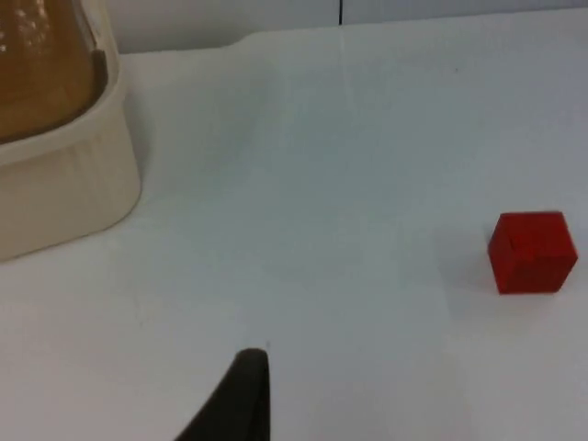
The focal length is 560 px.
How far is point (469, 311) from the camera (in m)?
0.469
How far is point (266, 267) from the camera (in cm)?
50.6
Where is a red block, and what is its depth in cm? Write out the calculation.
Location: (532, 253)
Opposite edges: (489, 254), (576, 251)
Size in pixels = sqrt((576 - 489)^2 + (254 - 251)^2) = 87 px
Physical size ≈ 7.0 cm
Depth = focal length * physical size / size in pixels = 560 * 7.0 / 87 = 45.1 cm
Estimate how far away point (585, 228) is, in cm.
51.6
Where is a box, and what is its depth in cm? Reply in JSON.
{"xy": [55, 175], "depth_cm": 46.0}
